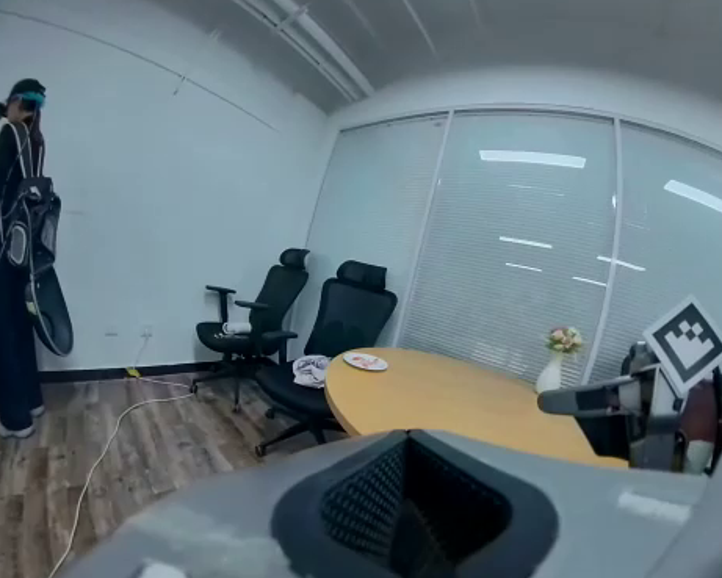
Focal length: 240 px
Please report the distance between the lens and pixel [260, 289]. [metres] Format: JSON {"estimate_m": 1.97}
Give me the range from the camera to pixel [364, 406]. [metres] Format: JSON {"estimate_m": 0.48}
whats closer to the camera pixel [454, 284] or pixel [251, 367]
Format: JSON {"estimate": "pixel [454, 284]"}
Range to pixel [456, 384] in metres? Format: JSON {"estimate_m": 0.73}
